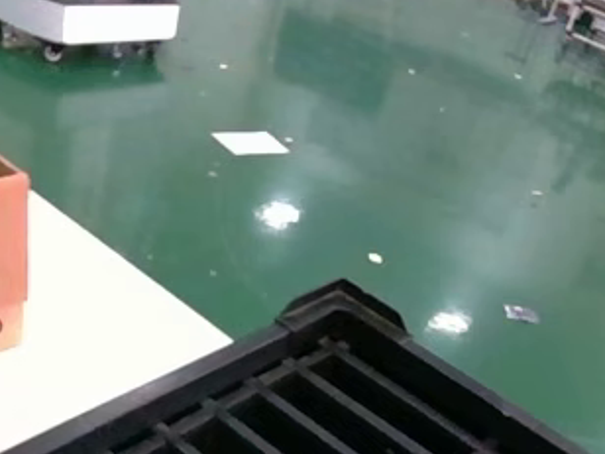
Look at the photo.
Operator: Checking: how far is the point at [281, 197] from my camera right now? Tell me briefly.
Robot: It's about 268 cm away.
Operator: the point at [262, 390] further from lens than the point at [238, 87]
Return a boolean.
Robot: False
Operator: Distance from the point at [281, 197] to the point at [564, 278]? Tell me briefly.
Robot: About 103 cm apart.
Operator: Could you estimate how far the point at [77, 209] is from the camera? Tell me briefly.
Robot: 234 cm.
